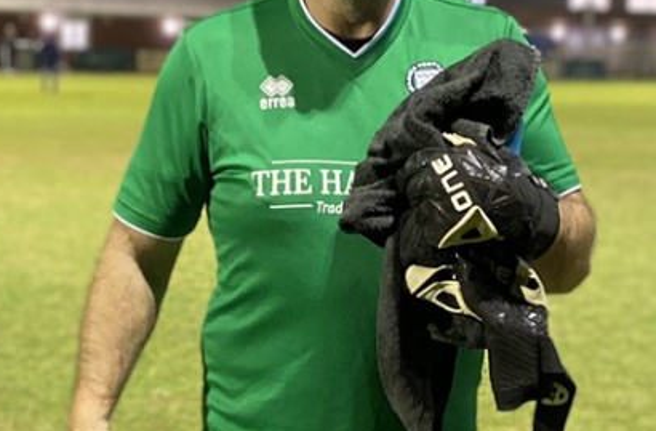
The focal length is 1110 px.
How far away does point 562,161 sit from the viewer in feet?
7.15

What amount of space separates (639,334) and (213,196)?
5642mm

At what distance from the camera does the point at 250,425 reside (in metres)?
2.18

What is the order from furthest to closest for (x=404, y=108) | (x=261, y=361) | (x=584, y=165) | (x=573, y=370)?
1. (x=584, y=165)
2. (x=573, y=370)
3. (x=261, y=361)
4. (x=404, y=108)

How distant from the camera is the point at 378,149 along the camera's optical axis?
184 cm

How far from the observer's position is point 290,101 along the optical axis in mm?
2119

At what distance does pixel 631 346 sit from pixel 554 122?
510 centimetres

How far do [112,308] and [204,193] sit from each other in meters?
0.29

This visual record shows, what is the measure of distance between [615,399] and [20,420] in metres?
3.07

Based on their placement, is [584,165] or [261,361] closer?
[261,361]

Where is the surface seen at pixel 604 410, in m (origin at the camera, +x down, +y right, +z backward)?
(1.01, 1.43, -5.81)

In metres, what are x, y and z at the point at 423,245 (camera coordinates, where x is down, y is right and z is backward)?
(0.05, 0.15, -1.82)

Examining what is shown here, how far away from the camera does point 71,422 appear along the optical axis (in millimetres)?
2236

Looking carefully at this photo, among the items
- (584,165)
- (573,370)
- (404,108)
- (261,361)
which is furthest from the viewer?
(584,165)

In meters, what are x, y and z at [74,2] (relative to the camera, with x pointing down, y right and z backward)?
(-10.71, -12.76, -55.69)

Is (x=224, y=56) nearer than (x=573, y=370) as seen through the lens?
Yes

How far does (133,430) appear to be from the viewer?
5446mm

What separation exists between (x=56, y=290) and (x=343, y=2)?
6.64 metres

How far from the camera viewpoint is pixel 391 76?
2.13m

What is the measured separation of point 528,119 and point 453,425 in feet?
2.01

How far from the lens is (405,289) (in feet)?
6.22

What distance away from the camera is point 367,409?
2127mm

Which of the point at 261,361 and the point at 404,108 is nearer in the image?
the point at 404,108
